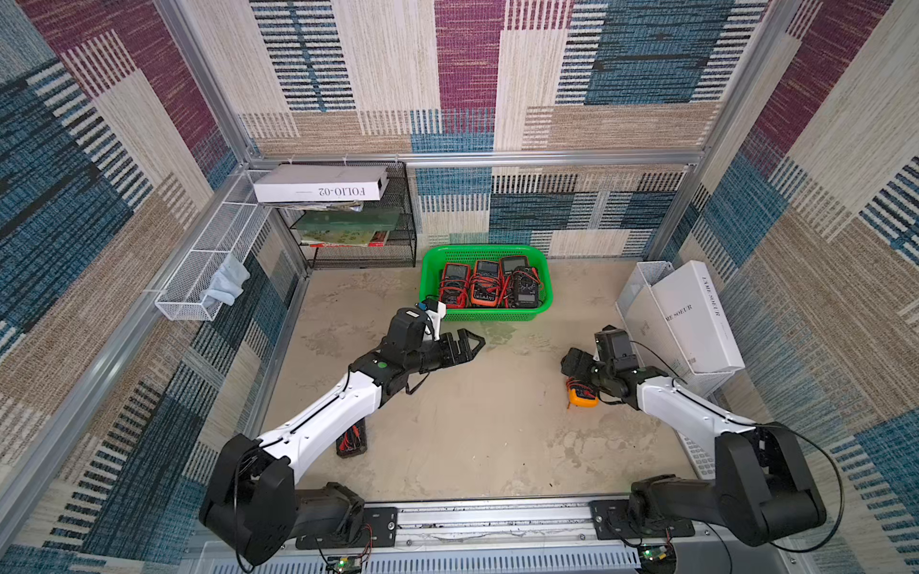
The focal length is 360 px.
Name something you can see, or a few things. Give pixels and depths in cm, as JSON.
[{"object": "red ANENG multimeter", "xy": [510, 264], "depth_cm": 108.5}, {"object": "black wire shelf rack", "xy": [403, 246], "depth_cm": 103.4}, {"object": "green book on shelf", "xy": [330, 226], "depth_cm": 95.5}]
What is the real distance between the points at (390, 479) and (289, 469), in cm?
45.7
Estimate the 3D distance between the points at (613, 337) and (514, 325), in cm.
38.3
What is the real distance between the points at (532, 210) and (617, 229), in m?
0.30
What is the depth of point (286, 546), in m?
0.73
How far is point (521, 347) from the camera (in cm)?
102.3
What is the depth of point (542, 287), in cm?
102.4
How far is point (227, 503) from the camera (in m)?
0.43
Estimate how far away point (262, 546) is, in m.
0.41
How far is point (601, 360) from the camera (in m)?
0.75
